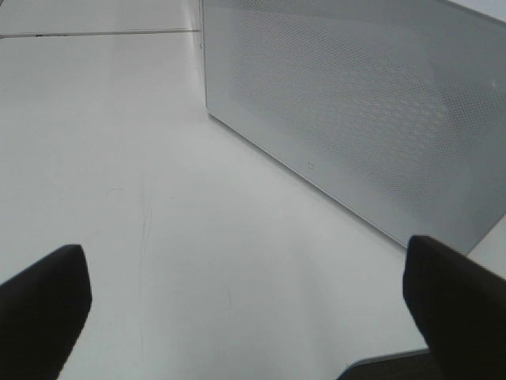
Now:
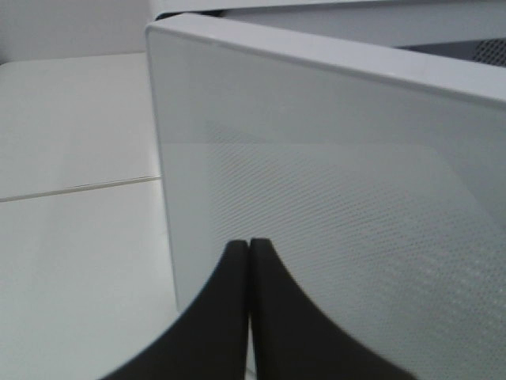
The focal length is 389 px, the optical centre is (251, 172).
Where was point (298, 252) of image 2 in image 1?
[273, 48]
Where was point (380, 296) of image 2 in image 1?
[309, 68]
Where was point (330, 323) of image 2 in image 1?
on the gripper
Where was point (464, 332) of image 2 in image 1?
[342, 80]
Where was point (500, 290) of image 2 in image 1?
[354, 53]
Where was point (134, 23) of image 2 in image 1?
out of view
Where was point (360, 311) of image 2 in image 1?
[301, 79]
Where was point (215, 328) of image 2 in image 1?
on the gripper
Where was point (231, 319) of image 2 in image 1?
on the gripper
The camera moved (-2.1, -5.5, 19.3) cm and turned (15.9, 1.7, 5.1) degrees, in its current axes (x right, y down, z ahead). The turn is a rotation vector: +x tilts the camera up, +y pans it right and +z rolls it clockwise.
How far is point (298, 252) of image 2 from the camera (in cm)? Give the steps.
Match in image 1: (273, 48)
Lens distortion: small
Without the rotation = (273, 48) rotated by (-15.9, -1.7, -5.1) degrees = (255, 159)
Parallax in y = 159 - 252 = -93 px
Pixels from centre = 159 - 172 = -13 px
Depth = (focal length · move down - pixels from centre · move ahead) / parallax = (389 · (-5.5) - (-13) · 19.3) / (-93) = (-2139.5 - (-250.9)) / (-93) = -1888.6 / (-93) = 20.3 cm
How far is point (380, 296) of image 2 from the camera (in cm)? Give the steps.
Match in image 1: (309, 68)
Lens distortion: small
Without the rotation = (309, 68) rotated by (-15.9, -1.7, -5.1) degrees = (291, 174)
Parallax in y = 174 - 296 = -122 px
Pixels from centre = 174 - 172 = 2 px
Depth = (focal length · move down - pixels from centre · move ahead) / parallax = (389 · (-5.5) - 2 · 19.3) / (-122) = (-2139.5 - 38.6) / (-122) = -2178.1 / (-122) = 17.9 cm
